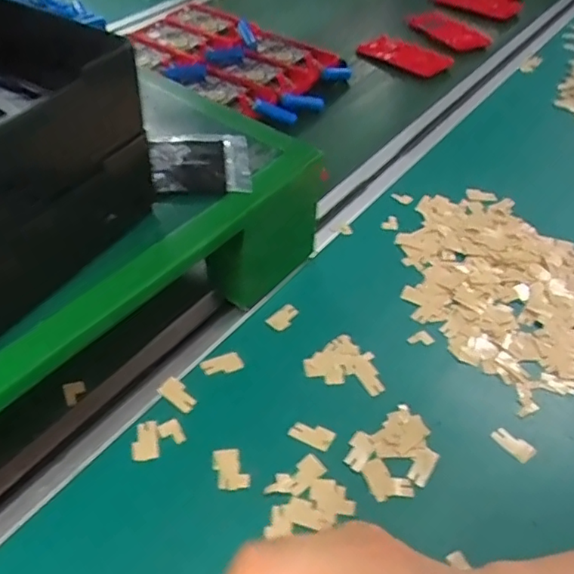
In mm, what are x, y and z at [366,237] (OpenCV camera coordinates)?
(73, -45, 540)

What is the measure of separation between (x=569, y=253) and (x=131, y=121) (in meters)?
0.393

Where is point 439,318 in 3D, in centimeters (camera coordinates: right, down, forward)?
(12.3, 2.5, 47.7)

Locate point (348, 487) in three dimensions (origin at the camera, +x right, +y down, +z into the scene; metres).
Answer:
(0.039, 0.128, 0.378)

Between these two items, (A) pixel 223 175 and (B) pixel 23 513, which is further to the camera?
(A) pixel 223 175

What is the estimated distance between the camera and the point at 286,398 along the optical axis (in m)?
0.424

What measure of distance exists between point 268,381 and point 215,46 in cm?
49.3

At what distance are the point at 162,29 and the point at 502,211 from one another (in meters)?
0.509

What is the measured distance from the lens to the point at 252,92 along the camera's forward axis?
67.6 cm

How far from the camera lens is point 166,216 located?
1.262ft

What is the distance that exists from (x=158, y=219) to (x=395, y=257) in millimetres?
230

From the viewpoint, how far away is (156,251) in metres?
0.368

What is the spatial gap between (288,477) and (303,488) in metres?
0.012

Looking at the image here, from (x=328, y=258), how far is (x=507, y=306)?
6.09 inches

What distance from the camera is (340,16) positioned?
50.81 inches

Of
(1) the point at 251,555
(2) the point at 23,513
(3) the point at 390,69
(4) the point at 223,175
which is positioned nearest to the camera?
(1) the point at 251,555

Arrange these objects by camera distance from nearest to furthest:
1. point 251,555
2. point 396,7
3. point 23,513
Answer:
point 251,555 < point 23,513 < point 396,7

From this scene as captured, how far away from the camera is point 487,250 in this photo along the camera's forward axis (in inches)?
20.74

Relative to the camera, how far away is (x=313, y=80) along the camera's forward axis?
2.277 ft

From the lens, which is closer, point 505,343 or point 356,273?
point 505,343

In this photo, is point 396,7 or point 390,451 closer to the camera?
point 390,451

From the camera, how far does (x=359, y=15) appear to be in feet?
4.203

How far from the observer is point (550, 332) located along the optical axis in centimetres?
46.9
